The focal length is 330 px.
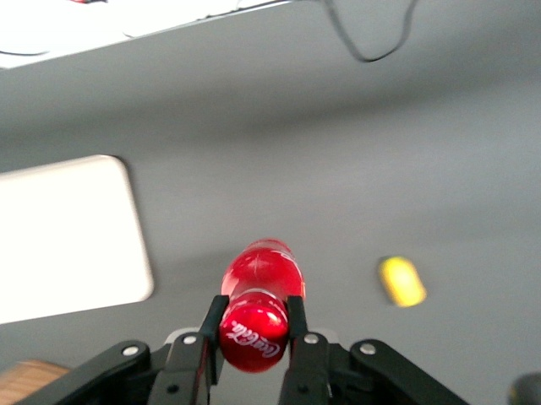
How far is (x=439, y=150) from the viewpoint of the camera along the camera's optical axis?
529 millimetres

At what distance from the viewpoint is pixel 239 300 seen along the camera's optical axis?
127mm

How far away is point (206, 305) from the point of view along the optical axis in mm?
576

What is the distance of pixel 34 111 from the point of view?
21.85 inches

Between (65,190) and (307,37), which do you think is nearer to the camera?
(307,37)

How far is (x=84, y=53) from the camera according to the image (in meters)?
0.542

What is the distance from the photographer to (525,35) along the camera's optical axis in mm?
504

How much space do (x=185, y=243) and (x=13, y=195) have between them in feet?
1.045

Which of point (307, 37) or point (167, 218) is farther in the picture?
point (167, 218)

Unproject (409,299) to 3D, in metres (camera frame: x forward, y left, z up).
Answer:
(0.514, -0.214, -0.154)

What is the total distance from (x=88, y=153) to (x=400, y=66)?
0.540m

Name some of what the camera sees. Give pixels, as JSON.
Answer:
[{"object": "red bottle", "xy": [259, 287]}]

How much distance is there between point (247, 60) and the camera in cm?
53.0

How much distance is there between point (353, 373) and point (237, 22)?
55.5 centimetres

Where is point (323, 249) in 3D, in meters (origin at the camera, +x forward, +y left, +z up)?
(0.556, -0.083, -0.079)

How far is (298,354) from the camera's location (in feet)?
0.325

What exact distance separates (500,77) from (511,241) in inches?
10.61
